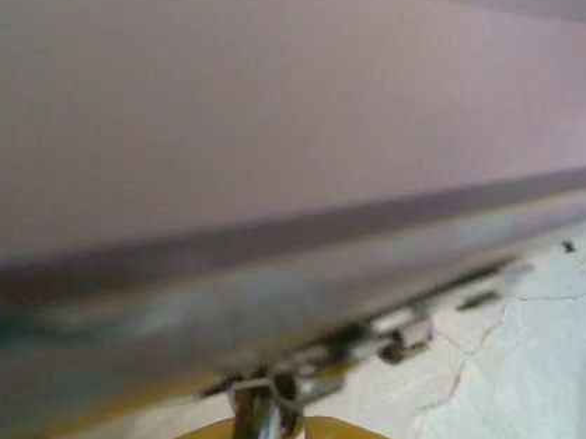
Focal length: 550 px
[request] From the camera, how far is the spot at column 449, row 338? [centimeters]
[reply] Maybe 15.8 centimeters.
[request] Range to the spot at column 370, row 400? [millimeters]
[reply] About 132 millimeters from the camera.
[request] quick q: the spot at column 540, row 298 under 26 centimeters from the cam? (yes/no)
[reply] Yes.
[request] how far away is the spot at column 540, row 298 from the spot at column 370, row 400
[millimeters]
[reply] About 96 millimeters apart.
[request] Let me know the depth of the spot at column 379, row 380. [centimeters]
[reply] It's about 13.6 centimeters away.
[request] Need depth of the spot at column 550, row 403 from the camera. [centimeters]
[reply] 17.8 centimeters, roughly.
